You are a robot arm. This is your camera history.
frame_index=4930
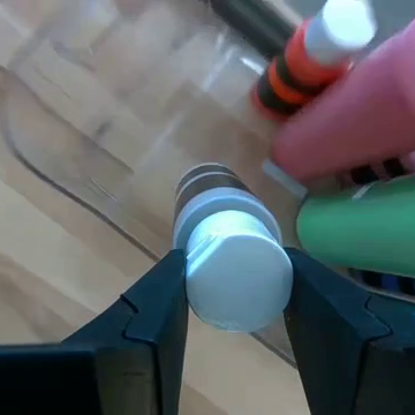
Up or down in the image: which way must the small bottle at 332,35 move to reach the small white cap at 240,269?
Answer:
Down
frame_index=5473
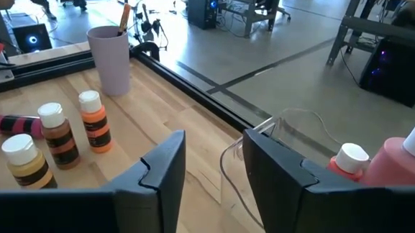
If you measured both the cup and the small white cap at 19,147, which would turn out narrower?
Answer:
The small white cap
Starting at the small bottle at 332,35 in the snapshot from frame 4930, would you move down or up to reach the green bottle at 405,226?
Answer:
Down
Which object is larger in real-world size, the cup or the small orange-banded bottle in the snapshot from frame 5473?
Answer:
The cup
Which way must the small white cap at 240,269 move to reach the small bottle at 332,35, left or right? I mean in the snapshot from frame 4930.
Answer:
Right
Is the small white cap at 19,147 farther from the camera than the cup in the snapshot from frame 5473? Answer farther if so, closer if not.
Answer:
Closer
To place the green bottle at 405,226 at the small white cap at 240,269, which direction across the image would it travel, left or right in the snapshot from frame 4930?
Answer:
Left
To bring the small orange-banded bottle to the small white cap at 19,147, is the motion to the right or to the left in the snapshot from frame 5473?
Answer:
Left
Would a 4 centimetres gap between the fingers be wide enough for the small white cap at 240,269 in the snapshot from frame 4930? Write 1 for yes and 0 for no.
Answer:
1
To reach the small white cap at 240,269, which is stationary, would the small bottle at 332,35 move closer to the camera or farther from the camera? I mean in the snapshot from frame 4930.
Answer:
Closer
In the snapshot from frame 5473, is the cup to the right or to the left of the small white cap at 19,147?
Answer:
Right
